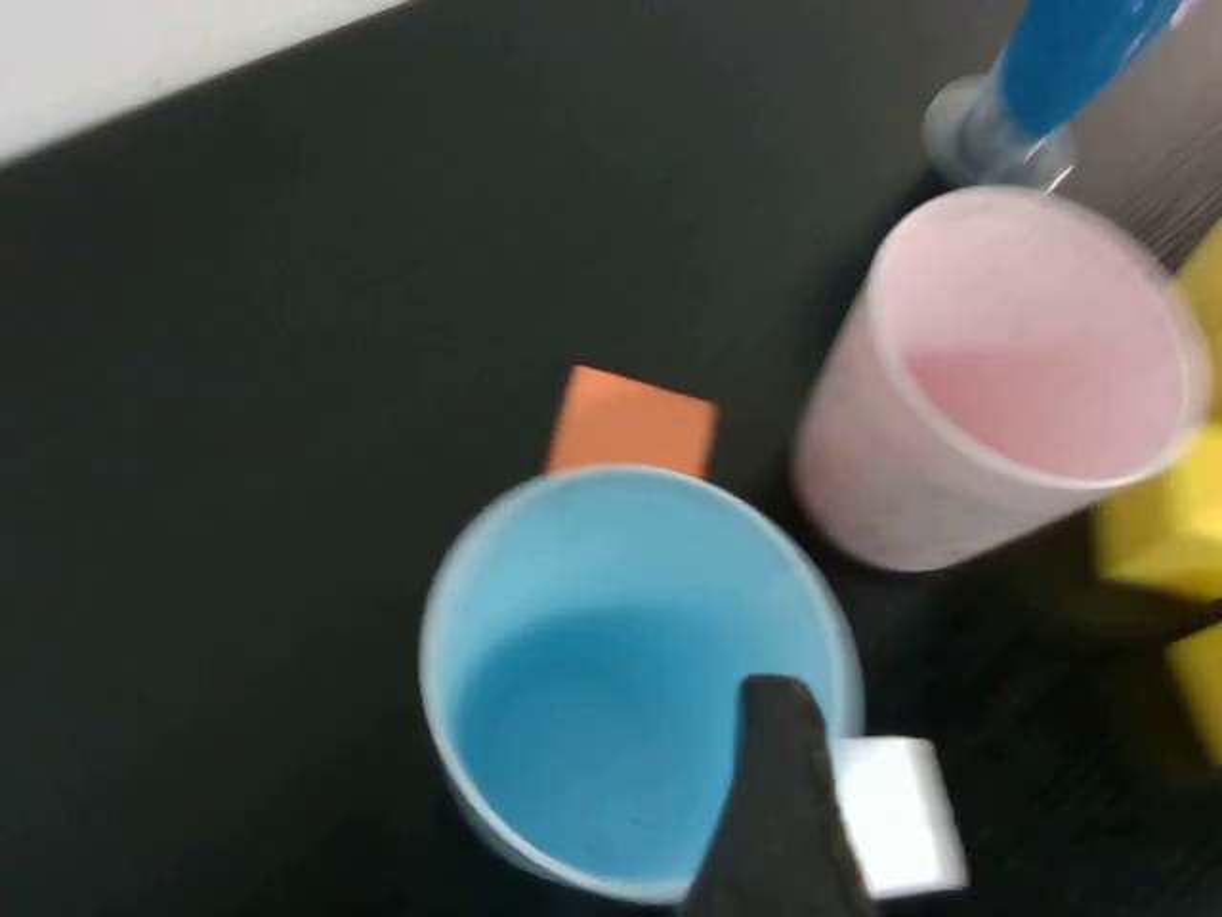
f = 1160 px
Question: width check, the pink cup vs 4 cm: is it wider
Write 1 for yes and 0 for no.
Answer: 1

